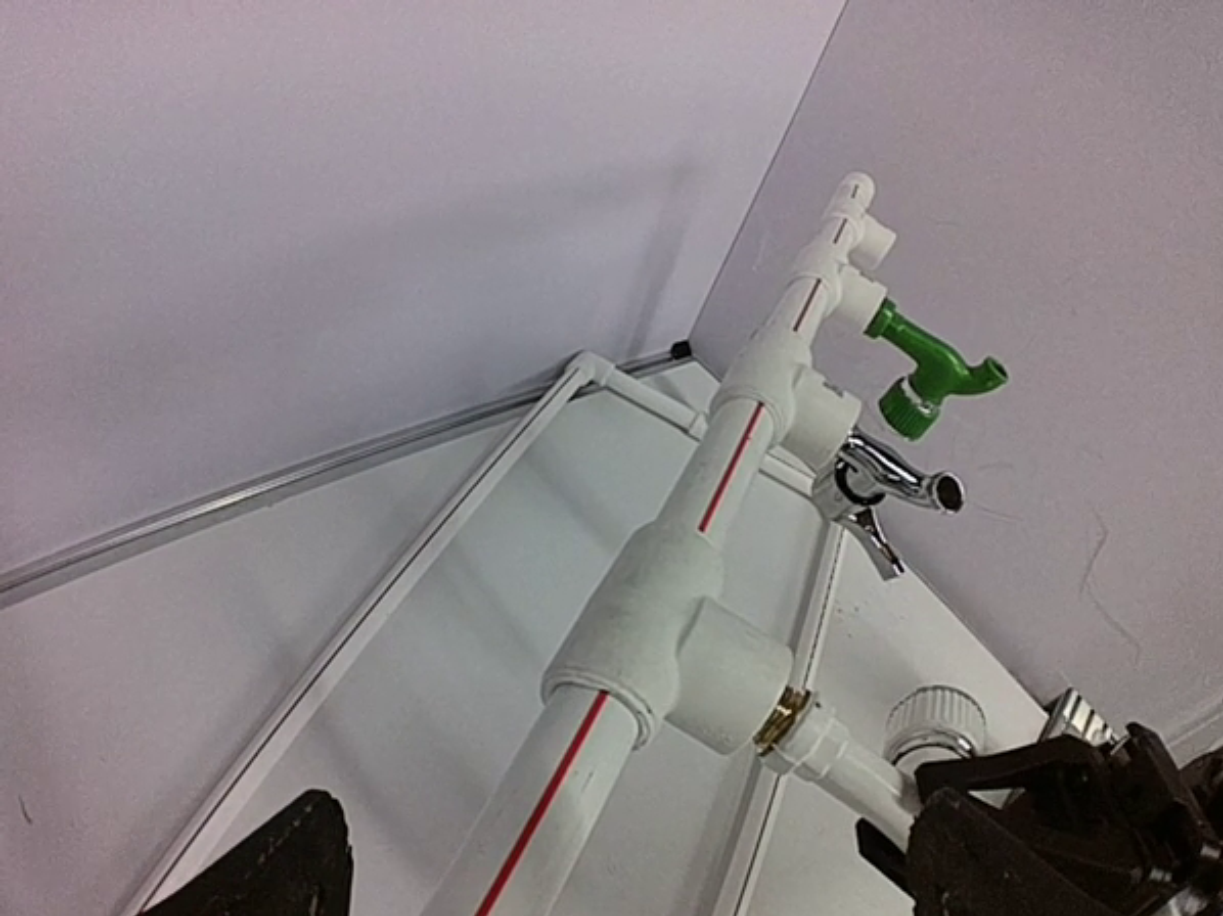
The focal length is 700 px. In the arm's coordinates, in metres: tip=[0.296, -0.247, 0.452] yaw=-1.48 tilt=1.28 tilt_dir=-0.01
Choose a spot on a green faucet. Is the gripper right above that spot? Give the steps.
Green faucet: pixel (911, 403)
Where the gripper would land: (545, 907)
Gap right in the picture ≈ 0.221 m
Gap up in the picture ≈ 0.319 m
Picture right, in the arm's axes = (cos(yaw), sin(yaw)) = (cos(-1.48), sin(-1.48)) = (0.091, -0.996)
Picture up, in the arm's axes = (-sin(yaw), cos(yaw)) = (0.996, 0.091)
Move = gap right × picture right + gap up × picture up = 0.221 × (0.091, -0.996) + 0.319 × (0.996, 0.091) = (0.338, -0.191) m
New position = tip + move = (0.296, -0.247) + (0.338, -0.191) = (0.634, -0.438) m
Distance to move = √(0.338² + (-0.191)²) = 0.388 m
Lined up (within 0.02 m)? 0.388 ≥ 0.02, so no
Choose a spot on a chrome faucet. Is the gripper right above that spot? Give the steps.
Chrome faucet: pixel (866, 471)
Where the gripper would land: (545, 907)
Gap right in the picture ≈ 0.134 m
Gap up in the picture ≈ 0.198 m
Picture right, in the arm's axes = (cos(yaw), sin(yaw)) = (cos(-1.48), sin(-1.48)) = (0.091, -0.996)
Picture up, in the arm's axes = (-sin(yaw), cos(yaw)) = (0.996, 0.091)
Move = gap right × picture right + gap up × picture up = 0.134 × (0.091, -0.996) + 0.198 × (0.996, 0.091) = (0.209, -0.115) m
New position = tip + move = (0.296, -0.247) + (0.209, -0.115) = (0.505, -0.362) m
Distance to move = √(0.209² + (-0.115)²) = 0.239 m
Lined up (within 0.02 m)? 0.239 ≥ 0.02, so no
